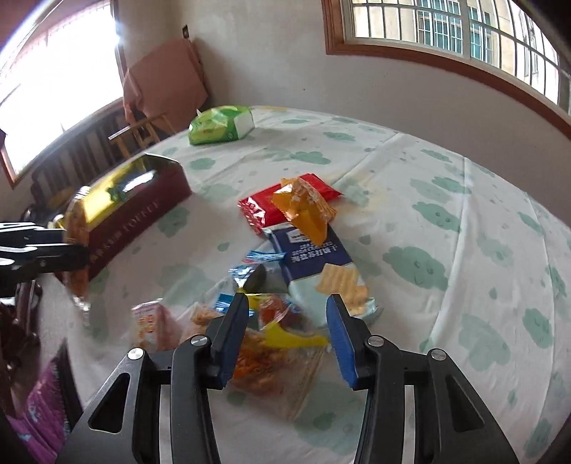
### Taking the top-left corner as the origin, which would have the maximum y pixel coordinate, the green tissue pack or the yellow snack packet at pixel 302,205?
the yellow snack packet

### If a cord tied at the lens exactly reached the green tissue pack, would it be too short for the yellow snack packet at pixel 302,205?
no

